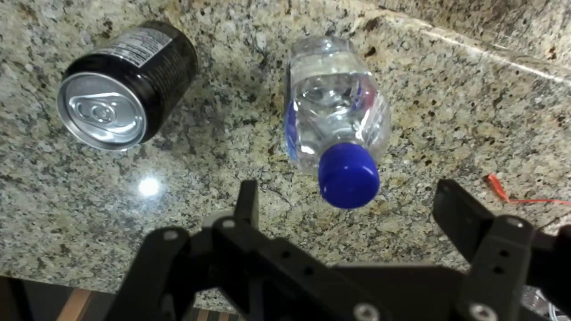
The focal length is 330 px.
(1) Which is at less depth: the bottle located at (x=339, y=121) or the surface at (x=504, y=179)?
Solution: The bottle located at (x=339, y=121), it seems.
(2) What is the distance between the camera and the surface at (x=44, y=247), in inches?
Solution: About 18.0 inches from the camera.
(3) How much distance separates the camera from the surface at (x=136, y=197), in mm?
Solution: 404 millimetres from the camera.
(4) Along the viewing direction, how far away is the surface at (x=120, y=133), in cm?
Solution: It's about 21.6 centimetres away.
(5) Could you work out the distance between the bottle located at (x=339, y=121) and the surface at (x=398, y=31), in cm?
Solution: Roughly 16.0 centimetres in a straight line.
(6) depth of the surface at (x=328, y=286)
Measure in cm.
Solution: Depth: 7.8 centimetres.
